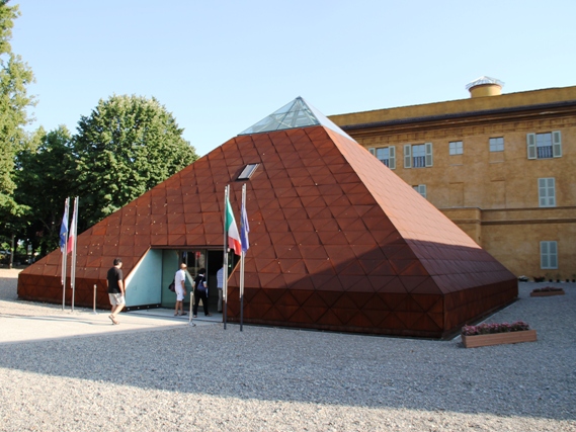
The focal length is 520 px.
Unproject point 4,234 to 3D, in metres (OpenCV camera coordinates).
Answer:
(-26.48, 1.70, 48.08)

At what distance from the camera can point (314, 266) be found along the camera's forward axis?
45.6 feet

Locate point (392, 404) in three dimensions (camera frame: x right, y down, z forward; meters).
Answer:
(1.32, 2.38, 6.55)

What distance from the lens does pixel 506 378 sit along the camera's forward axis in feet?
26.1

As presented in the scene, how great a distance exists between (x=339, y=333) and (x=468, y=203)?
29.6 metres

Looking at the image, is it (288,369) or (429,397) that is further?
(288,369)

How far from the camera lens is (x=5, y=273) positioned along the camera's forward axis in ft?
120

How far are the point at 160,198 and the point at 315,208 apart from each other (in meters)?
6.62

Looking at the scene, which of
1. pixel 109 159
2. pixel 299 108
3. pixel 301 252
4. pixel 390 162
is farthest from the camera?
pixel 390 162

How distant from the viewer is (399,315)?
1225cm

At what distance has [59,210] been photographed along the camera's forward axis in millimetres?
42521

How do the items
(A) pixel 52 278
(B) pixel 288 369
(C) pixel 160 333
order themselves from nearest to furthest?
1. (B) pixel 288 369
2. (C) pixel 160 333
3. (A) pixel 52 278

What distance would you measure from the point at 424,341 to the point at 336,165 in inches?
295

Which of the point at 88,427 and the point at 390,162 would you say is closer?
the point at 88,427

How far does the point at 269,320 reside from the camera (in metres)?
13.7

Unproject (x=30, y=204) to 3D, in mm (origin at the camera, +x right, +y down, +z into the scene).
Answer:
(-20335, -882, 40727)

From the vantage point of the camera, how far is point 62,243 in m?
16.7

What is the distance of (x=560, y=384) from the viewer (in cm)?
757

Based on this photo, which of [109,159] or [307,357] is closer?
[307,357]

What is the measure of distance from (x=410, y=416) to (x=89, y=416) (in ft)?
12.1

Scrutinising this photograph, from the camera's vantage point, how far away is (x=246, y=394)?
6.88m

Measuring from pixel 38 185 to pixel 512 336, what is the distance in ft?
123

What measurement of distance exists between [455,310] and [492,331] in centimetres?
146
